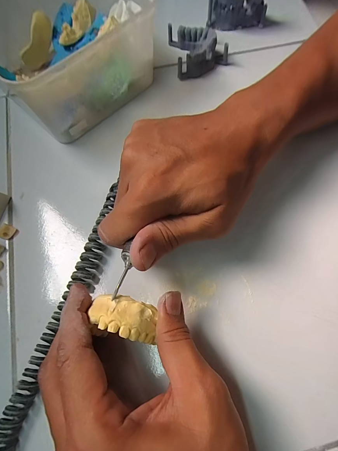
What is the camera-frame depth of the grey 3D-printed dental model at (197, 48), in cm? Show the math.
Opposite edges: (168, 44), (228, 44)
Actual size across the view ~ 7.0 cm
Size in pixels = 228 - 168 = 60 px
Focal length ~ 240 px
Distance = focal length * actual size / size in pixels = 240 * 7.0 / 60 = 28.0 cm
